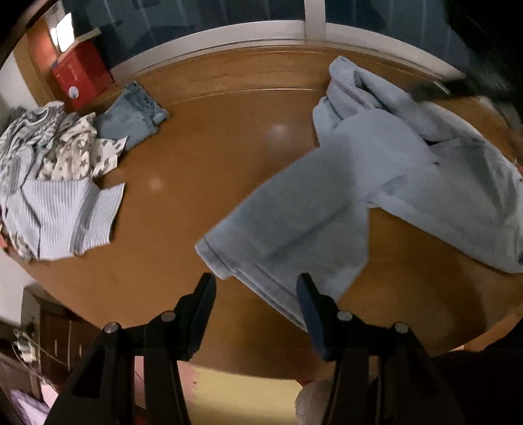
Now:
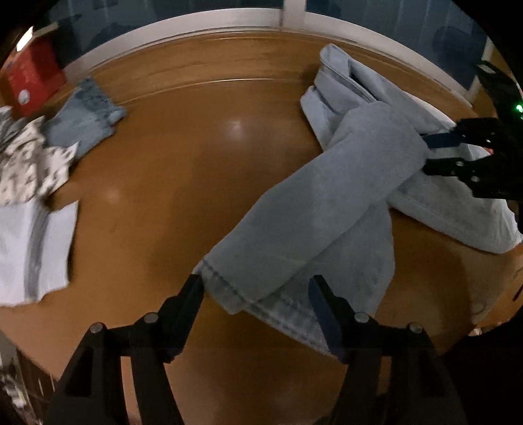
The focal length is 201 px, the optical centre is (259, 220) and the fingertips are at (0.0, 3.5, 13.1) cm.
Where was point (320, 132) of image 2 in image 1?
[322, 137]
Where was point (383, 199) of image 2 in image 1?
[362, 197]
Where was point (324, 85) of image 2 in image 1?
[332, 95]
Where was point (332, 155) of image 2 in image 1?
[317, 155]
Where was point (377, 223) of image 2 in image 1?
[354, 218]
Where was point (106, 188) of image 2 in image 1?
[149, 176]
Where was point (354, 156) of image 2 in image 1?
[337, 156]
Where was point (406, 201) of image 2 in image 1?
[391, 201]
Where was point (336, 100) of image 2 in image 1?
[342, 110]
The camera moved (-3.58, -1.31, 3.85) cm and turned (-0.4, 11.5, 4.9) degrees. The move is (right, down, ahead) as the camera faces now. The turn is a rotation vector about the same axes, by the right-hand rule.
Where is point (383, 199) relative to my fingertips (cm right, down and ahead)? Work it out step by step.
Same point in image 1: (362, 197)
Lens distortion: large, but it mostly cancels out here
Corrected for the turn = (362, 197) rotated by (0.4, -11.5, -4.9) degrees = (313, 191)
Shift in x = 313 - 383 = -70 px
Pixels from centre = 313 - 259 = 54 px
Depth = (focal length × move right - pixels from centre × move ahead) / shift = (201 × (-3.58) - 54 × 3.85) / (-70) = (-719.58 - 207.9) / (-70) = -927.48 / (-70) = 13.2 cm
Right of the camera ≈ 9.4 cm
Down from the camera ≈ -1.6 cm
From the fingertips = (right, down, depth) - fingertips = (9.4, -1.6, 13.2) - (0.0, 3.5, 13.1) = (9.4, -5.1, 0.1) cm
Between the fingers? no
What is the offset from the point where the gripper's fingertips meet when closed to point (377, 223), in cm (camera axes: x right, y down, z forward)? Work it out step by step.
Same point in image 1: (354, 218)
Lens distortion: too large to triangulate
Estimated depth ≈ 13.6 cm
Right of the camera ≈ 9.1 cm
Down from the camera ≈ 0.2 cm
From the fingertips = (right, down, depth) - fingertips = (9.1, 0.2, 13.6) - (0.0, 3.5, 13.1) = (9.1, -3.3, 0.5) cm
Between the fingers? no
